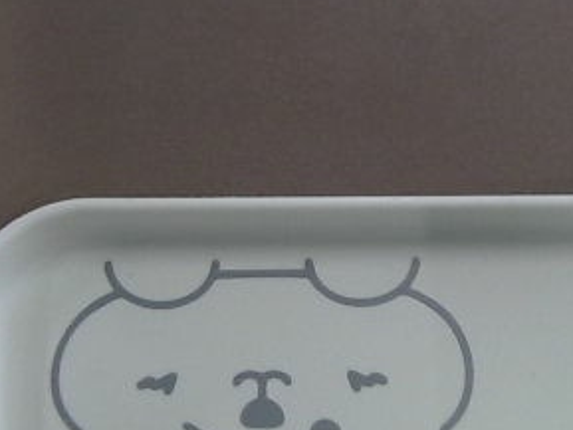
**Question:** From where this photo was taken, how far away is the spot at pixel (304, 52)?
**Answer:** Approximately 9.3 in.

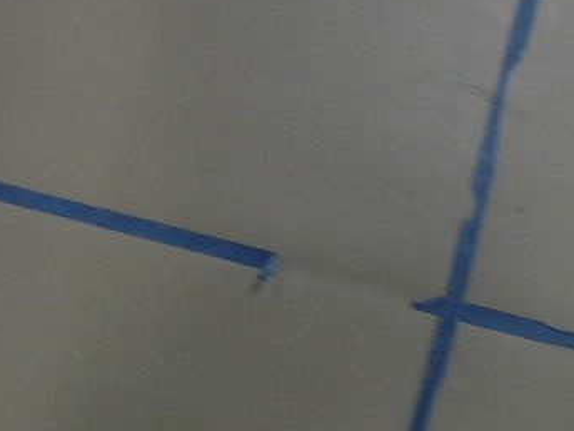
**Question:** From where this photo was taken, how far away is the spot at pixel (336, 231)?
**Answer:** Approximately 15.5 in.

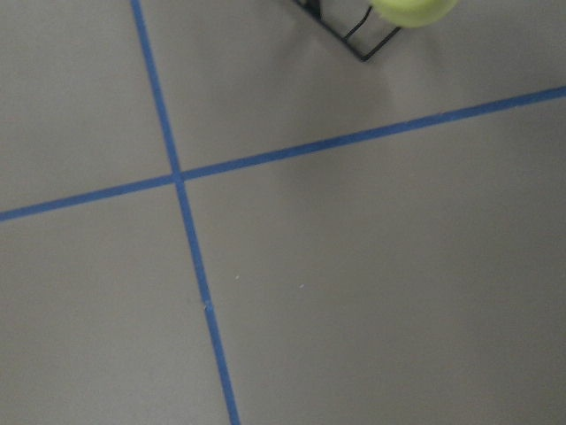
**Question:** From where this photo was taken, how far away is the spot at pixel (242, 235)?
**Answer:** Approximately 15.9 in.

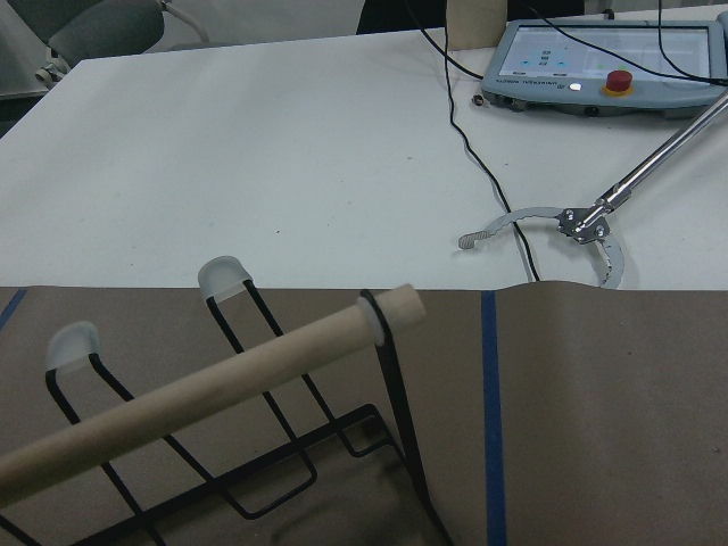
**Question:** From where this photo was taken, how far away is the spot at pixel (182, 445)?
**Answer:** Approximately 13.3 in.

